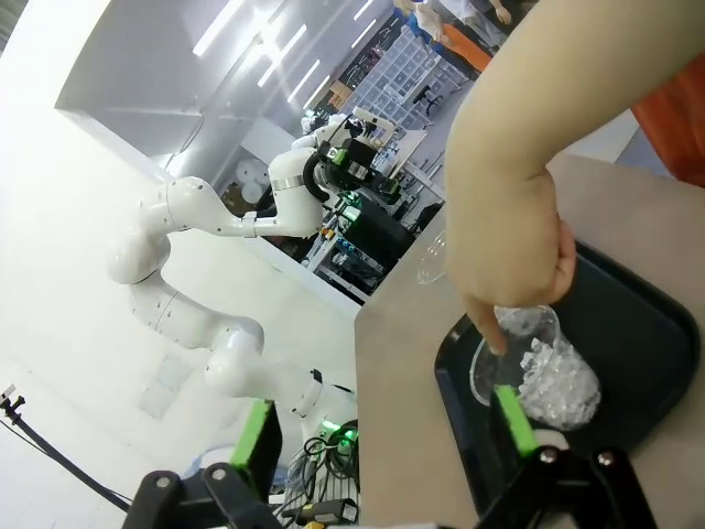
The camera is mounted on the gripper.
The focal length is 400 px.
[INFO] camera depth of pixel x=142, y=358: 191.4 cm
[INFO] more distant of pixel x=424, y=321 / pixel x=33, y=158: Pixel x=33, y=158
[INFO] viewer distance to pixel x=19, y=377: 164.1 cm
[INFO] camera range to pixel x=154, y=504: 7.9 cm
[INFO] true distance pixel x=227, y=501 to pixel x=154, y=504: 1.9 cm
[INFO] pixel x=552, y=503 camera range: 8.5 cm
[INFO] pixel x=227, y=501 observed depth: 8.1 cm
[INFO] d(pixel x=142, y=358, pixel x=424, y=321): 169.9 cm
